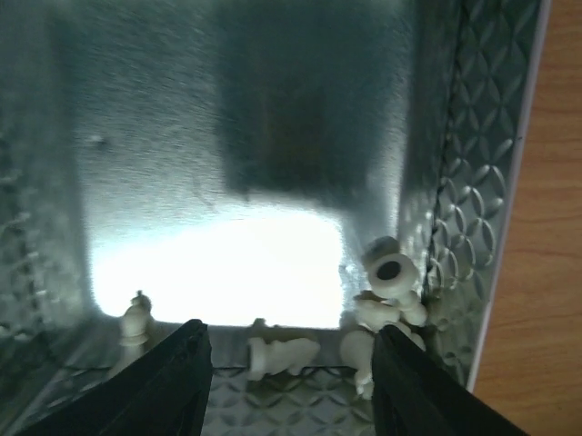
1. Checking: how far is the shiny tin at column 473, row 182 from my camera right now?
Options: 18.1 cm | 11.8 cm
11.8 cm
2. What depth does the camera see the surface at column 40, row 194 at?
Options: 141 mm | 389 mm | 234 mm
141 mm
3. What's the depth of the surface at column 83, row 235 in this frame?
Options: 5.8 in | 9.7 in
5.8 in
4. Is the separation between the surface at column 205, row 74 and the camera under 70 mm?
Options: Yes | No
No
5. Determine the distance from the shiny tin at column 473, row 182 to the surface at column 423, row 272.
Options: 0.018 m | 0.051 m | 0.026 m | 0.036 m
0.051 m
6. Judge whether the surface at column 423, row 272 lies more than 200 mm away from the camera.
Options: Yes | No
No
